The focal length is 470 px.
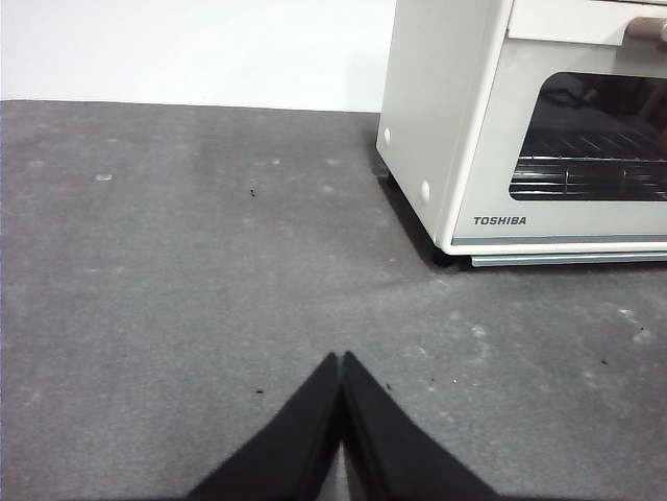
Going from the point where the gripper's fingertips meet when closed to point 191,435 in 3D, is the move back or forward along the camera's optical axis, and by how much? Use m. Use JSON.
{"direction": "forward", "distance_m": 0.114}

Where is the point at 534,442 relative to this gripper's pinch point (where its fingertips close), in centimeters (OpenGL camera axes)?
(10.1, -7.2, -13.0)

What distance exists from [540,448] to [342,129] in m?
0.489

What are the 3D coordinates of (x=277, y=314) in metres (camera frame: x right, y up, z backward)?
(-0.043, -0.043, -0.318)

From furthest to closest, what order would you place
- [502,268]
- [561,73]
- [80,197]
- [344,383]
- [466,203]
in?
[80,197]
[502,268]
[466,203]
[561,73]
[344,383]

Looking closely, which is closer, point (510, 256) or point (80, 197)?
point (510, 256)

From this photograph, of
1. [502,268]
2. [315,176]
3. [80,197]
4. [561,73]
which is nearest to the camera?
[561,73]

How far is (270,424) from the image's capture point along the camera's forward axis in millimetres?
86

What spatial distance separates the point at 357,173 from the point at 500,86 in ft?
0.835

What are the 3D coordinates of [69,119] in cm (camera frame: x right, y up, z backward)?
(-33.4, 16.1, -58.4)

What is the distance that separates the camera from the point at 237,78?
2.161 feet

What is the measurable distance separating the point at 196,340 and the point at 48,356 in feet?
0.264

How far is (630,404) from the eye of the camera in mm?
281

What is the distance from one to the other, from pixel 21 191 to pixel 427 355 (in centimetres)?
38.2

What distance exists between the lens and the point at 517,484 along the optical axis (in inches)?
9.10

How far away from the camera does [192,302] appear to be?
0.320 meters

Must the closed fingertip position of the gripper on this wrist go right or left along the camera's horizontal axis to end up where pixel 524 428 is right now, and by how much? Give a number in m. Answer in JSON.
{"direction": "right", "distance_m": 0.099}

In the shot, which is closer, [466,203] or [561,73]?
[561,73]

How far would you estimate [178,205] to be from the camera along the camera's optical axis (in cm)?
43.0

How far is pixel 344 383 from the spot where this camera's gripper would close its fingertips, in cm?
2.2

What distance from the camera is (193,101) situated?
26.20 inches

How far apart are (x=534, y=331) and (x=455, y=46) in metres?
0.199

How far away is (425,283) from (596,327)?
4.83 inches

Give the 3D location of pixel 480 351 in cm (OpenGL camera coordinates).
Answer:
(9.0, -6.5, -30.7)

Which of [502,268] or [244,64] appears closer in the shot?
[502,268]

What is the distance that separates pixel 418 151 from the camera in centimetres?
38.4

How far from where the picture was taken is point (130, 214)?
410mm
